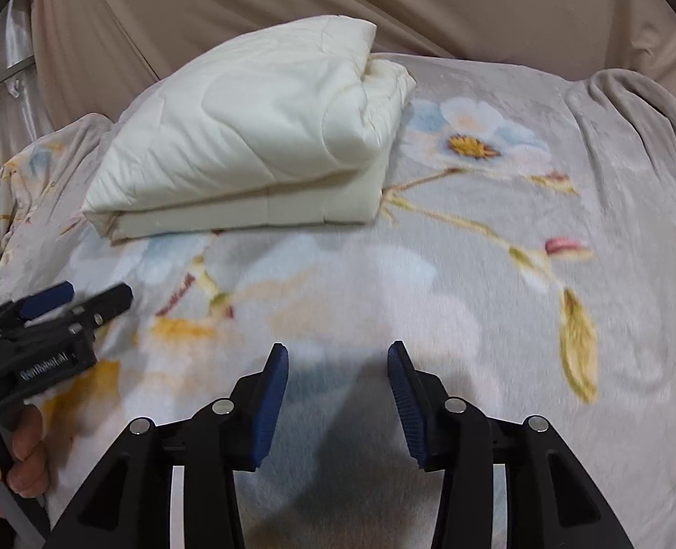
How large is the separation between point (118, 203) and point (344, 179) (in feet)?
0.549

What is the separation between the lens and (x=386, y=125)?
0.146 m

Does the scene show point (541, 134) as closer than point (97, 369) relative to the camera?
No

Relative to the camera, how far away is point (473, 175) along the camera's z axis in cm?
19.8

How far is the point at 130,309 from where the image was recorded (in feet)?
0.526

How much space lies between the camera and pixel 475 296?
0.127 meters

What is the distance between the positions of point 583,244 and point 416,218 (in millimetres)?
116

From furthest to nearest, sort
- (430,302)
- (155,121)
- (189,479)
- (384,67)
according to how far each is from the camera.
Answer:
1. (384,67)
2. (155,121)
3. (430,302)
4. (189,479)

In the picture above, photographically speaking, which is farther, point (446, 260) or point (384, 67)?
point (384, 67)

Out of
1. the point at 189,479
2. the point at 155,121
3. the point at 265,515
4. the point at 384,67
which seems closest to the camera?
the point at 189,479

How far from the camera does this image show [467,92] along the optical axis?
0.281m

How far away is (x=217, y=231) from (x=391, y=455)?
17.3cm

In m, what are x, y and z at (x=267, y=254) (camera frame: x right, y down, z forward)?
(-0.040, -0.011, 0.162)

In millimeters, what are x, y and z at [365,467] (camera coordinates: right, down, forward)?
(11, 75, 95)

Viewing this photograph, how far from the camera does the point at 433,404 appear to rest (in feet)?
0.254

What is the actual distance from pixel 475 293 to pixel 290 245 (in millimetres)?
102

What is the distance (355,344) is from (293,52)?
7.25 inches

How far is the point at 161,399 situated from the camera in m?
0.119

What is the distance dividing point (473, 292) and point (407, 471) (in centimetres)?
8.7

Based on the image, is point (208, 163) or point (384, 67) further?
point (384, 67)

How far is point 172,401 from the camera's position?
118 millimetres

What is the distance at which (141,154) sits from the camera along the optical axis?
0.150 m

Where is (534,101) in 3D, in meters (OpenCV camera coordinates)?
(0.268, -0.239, 0.275)
